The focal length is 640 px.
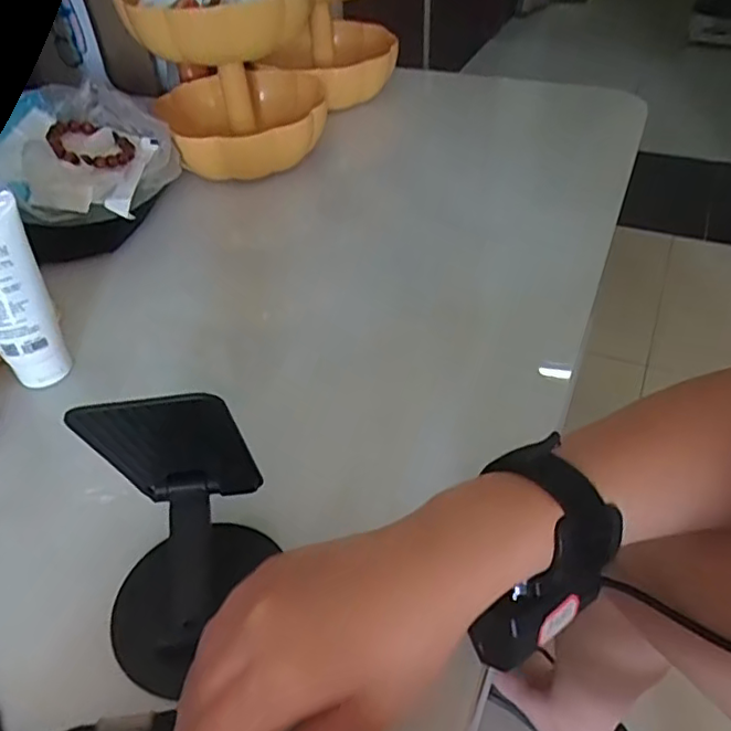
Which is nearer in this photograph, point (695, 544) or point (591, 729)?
point (695, 544)

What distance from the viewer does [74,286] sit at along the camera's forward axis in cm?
54.9

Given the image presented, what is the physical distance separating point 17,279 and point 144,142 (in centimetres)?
24.3

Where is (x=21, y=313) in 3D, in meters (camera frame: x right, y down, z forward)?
(-0.225, -0.034, 0.417)

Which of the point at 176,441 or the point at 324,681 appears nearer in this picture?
the point at 324,681

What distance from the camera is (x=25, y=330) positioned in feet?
1.39

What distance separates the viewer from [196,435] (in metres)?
0.29

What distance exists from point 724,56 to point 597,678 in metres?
1.73

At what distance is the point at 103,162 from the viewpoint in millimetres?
545

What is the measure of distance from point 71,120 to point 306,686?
1.780 feet

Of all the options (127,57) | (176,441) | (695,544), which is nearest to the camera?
(176,441)

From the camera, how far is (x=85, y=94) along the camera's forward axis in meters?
0.57

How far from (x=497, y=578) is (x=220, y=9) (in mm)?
501

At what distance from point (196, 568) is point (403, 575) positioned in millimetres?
113

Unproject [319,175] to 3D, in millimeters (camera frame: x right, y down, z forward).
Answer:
(-48, -200, 668)

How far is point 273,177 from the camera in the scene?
64.1cm

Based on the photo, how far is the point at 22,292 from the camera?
40.9cm

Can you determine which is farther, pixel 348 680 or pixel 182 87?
pixel 182 87

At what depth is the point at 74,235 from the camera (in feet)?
1.80

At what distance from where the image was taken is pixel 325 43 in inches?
29.00

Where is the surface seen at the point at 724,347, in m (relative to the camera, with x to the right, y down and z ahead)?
(0.725, -0.037, 1.281)

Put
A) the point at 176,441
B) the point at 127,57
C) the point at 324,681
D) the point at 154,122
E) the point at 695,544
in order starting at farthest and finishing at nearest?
1. the point at 127,57
2. the point at 154,122
3. the point at 695,544
4. the point at 176,441
5. the point at 324,681

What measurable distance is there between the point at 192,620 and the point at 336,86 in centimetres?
62.6
